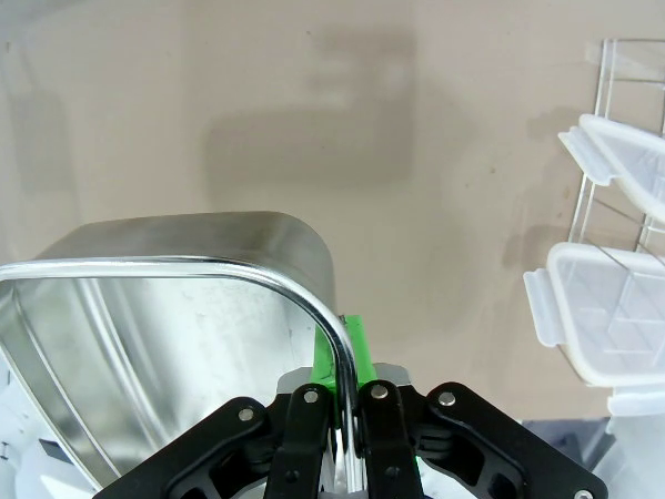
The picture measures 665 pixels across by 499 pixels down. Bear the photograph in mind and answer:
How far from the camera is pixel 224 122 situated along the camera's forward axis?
1.084 ft

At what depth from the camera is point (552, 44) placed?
281mm

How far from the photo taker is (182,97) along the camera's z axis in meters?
0.32

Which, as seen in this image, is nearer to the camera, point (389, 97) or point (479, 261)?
point (389, 97)

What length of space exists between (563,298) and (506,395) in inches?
8.26

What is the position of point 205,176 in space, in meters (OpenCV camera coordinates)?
(-0.115, -0.066, 0.350)

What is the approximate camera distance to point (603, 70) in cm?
28.2

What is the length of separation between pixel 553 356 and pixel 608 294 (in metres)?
0.14

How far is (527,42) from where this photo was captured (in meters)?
0.28

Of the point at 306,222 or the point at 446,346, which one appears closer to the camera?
the point at 306,222

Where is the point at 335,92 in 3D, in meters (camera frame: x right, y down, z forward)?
(0.002, -0.129, 0.315)

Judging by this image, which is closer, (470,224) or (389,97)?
(389,97)

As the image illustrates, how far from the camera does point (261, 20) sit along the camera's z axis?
294 millimetres

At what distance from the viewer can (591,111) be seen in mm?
299

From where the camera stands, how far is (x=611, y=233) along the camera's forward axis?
1.113ft

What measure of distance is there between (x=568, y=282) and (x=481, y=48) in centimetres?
20.6

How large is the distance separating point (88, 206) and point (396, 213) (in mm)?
314

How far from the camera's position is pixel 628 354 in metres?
0.24

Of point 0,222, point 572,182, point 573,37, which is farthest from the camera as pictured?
point 0,222

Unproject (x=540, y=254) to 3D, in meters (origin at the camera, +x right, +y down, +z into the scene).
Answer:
(0.201, 0.005, 0.356)

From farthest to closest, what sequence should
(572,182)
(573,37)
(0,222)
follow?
(0,222)
(572,182)
(573,37)

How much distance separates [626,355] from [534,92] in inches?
9.02

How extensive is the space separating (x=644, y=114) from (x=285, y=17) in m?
0.34
